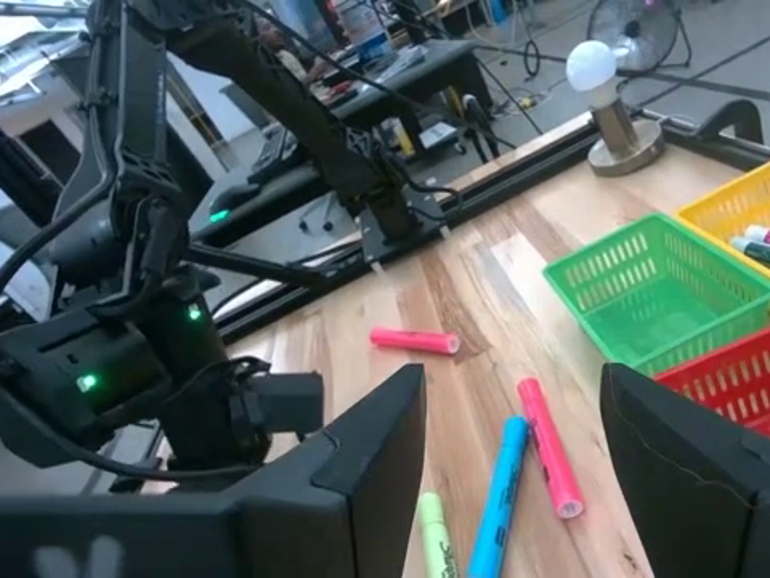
The correct sideways move for the gripper to line up with the green basket @ (663, 297) is to the right.
Which way the blue marker @ (491, 535) moves to reach the green basket @ (663, 297), left or right in the image: right.
The green basket @ (663, 297) is the target; the vertical direction the blue marker @ (491, 535) needs to travel in the image is up.
